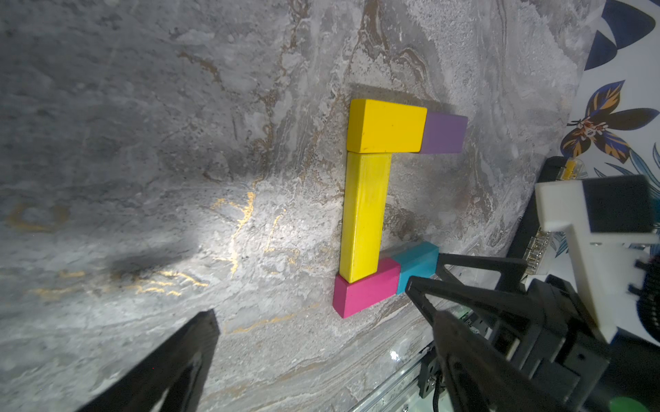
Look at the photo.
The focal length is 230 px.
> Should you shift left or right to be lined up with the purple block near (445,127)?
right
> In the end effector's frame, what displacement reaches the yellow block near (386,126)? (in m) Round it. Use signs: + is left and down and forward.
(-0.04, -0.06, 0.09)
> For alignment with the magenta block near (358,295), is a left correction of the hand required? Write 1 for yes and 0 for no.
0
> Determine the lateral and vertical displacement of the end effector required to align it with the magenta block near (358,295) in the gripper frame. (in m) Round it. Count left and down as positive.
(-0.03, 0.06)
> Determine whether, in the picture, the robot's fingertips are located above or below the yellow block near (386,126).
below
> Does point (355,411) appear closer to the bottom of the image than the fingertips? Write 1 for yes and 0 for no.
1
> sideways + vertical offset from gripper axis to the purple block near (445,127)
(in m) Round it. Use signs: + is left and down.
(-0.10, -0.05)
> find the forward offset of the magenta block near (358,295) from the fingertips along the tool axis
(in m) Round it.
0.06
